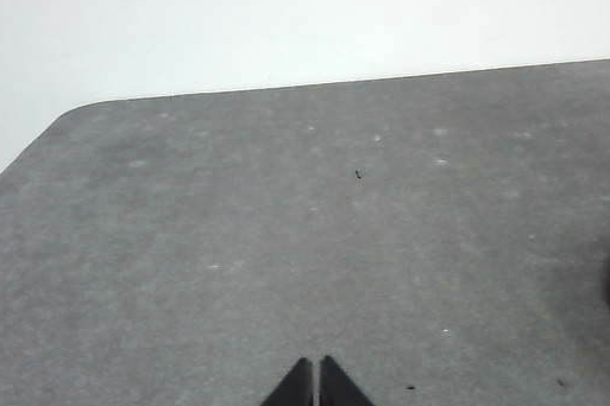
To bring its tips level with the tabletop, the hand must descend 0.117 metres.
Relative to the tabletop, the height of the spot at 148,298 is 0.000 metres.
